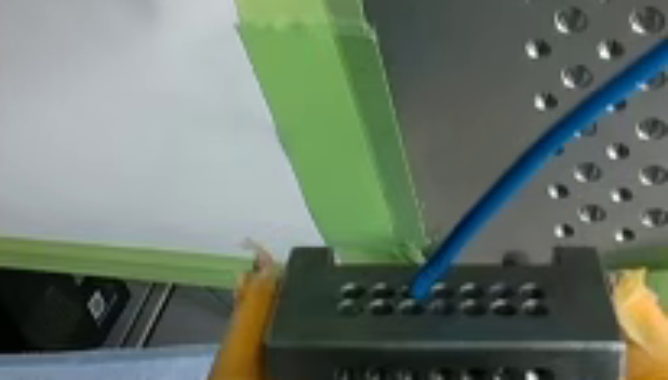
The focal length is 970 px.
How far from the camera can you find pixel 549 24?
0.26 m

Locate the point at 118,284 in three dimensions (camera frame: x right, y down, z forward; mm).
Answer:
(-212, 93, 996)

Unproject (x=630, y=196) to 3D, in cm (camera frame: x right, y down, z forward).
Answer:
(9.4, 0.2, 30.4)

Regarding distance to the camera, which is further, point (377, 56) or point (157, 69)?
point (157, 69)

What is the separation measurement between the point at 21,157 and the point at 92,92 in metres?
0.06

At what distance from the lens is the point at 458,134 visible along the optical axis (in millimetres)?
306

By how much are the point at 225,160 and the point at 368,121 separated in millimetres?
65

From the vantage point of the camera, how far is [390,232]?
35.7 centimetres

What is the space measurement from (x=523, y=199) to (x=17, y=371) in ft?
0.78

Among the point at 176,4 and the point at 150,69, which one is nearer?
the point at 176,4

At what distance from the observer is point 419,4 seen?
0.27m

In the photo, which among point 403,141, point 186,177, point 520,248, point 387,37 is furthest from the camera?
point 186,177

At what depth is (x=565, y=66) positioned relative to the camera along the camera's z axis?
0.27 m

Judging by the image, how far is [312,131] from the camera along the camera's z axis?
0.33m

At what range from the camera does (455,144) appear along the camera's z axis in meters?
0.31

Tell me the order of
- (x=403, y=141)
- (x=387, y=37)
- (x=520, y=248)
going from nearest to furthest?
(x=387, y=37) < (x=403, y=141) < (x=520, y=248)

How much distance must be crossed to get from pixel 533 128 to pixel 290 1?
0.08 meters

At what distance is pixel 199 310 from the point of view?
1.00 metres

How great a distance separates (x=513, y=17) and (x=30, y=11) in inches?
6.37

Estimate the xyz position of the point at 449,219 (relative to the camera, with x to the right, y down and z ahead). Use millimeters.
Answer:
(40, 10, 339)

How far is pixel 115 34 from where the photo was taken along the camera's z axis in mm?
322

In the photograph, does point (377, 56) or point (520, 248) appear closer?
point (377, 56)

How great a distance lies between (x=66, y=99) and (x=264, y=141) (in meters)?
0.07
